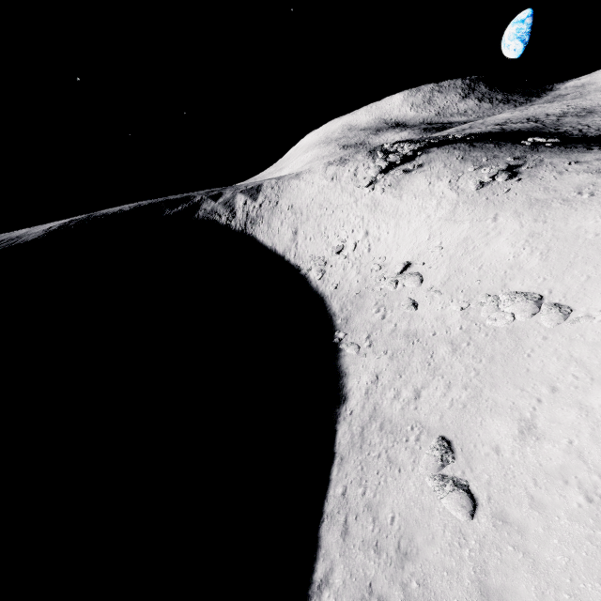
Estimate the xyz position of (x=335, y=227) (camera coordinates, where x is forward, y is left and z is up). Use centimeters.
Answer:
(3644, -427, 882)

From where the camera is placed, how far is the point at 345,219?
119ft

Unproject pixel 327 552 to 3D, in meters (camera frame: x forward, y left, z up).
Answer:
(10.17, -0.91, -8.53)

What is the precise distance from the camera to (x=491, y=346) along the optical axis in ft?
50.9

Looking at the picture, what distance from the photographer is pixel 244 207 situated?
46.2 meters

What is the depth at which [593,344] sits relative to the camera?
40.9 ft

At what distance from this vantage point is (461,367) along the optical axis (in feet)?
50.9

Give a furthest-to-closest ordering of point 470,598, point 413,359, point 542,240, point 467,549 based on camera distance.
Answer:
1. point 542,240
2. point 413,359
3. point 467,549
4. point 470,598

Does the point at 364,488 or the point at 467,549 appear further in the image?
the point at 364,488

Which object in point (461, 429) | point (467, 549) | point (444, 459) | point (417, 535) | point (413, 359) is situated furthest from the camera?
point (413, 359)

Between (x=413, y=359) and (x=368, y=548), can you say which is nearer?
(x=368, y=548)

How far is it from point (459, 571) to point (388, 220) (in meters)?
29.8

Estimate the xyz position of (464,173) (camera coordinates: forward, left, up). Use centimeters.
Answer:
(3173, -1731, 1344)

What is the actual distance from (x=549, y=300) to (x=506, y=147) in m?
26.4

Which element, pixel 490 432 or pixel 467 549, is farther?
pixel 490 432

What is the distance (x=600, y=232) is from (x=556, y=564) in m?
18.4

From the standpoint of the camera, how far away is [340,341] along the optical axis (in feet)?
77.3

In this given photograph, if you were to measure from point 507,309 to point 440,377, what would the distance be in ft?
19.0

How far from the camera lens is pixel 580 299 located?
14.9 m

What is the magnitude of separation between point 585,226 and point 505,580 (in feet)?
66.6

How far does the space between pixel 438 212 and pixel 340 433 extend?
23827 millimetres

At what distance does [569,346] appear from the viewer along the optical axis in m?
13.0

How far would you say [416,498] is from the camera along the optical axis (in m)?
10.6
